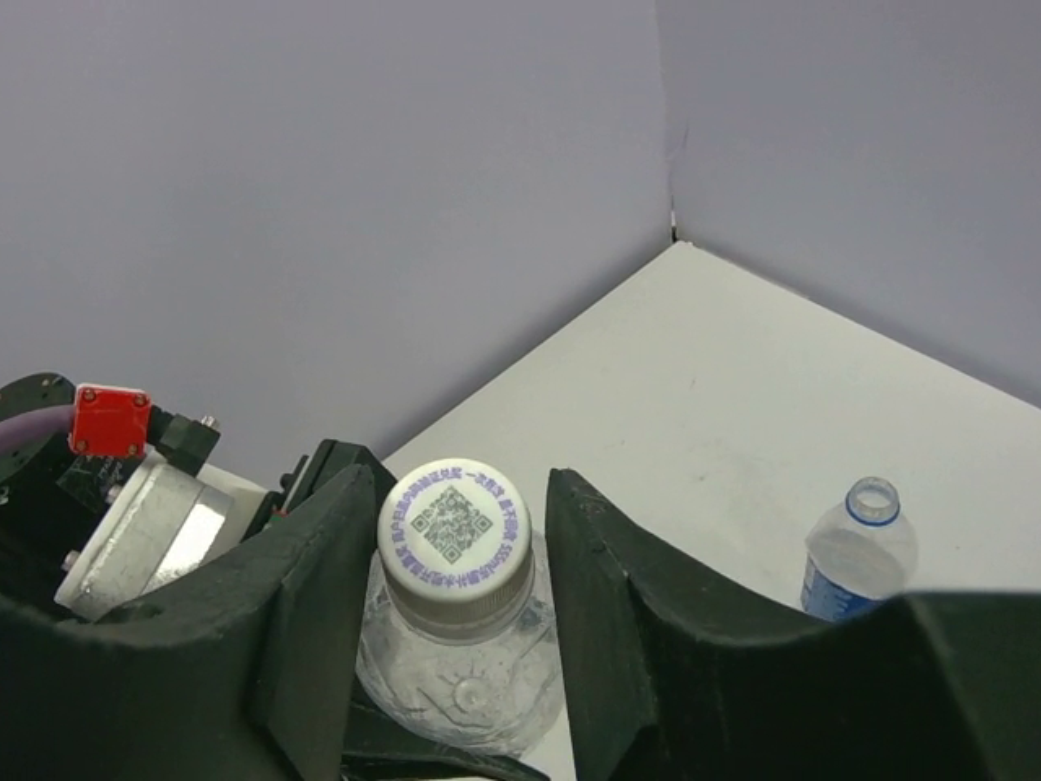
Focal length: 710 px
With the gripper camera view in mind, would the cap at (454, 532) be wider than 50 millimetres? no
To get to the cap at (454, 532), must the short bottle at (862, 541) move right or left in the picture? left
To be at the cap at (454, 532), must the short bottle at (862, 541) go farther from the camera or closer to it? closer
